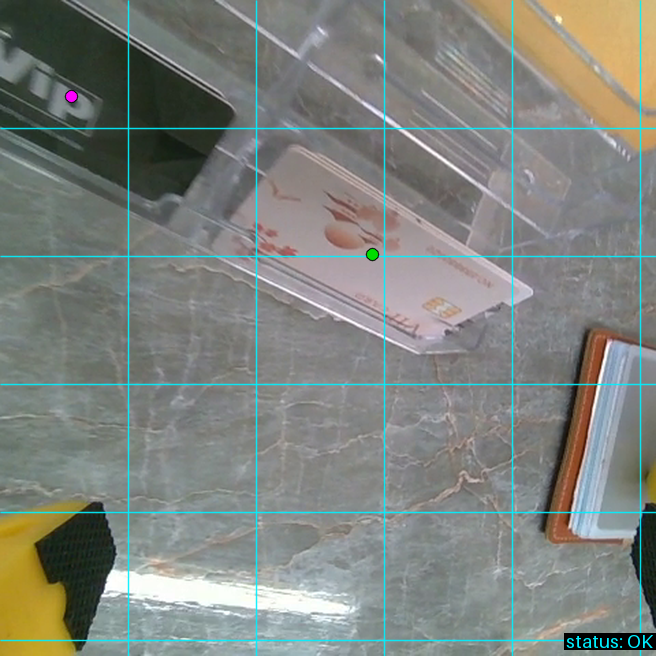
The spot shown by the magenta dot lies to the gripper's left.
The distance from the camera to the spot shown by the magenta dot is 12.5 cm.
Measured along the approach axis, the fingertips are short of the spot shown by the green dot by 9.2 cm.
